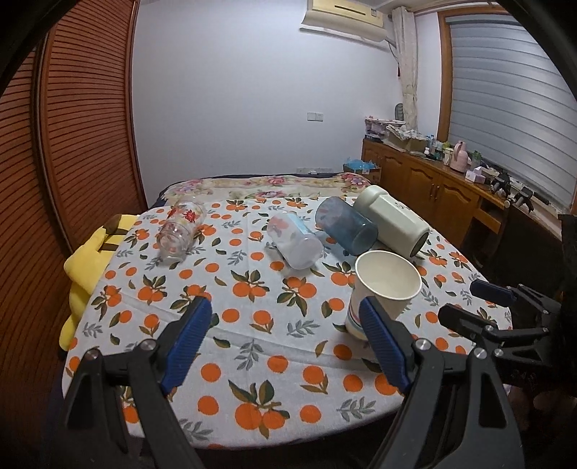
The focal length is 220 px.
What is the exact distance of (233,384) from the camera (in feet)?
0.570

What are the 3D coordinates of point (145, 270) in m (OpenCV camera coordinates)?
(-0.217, 0.048, 0.294)

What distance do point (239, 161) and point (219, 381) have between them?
2.177 meters

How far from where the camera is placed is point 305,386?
0.581ft

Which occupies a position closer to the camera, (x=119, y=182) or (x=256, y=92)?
(x=119, y=182)

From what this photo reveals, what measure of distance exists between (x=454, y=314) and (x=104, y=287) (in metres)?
0.421

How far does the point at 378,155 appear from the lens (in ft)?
6.479

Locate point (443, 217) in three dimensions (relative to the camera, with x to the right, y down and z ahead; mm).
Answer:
(1145, -165, 1303)

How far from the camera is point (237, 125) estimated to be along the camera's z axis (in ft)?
6.212

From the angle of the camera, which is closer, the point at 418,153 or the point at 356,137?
the point at 418,153

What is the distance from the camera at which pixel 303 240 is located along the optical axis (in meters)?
0.296

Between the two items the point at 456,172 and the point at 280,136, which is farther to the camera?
the point at 280,136

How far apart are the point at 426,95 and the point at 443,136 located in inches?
18.86

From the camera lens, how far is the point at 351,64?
1674mm

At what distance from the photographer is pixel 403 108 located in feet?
5.749

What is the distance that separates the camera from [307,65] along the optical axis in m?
1.650

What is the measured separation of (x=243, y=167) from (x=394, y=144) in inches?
58.84
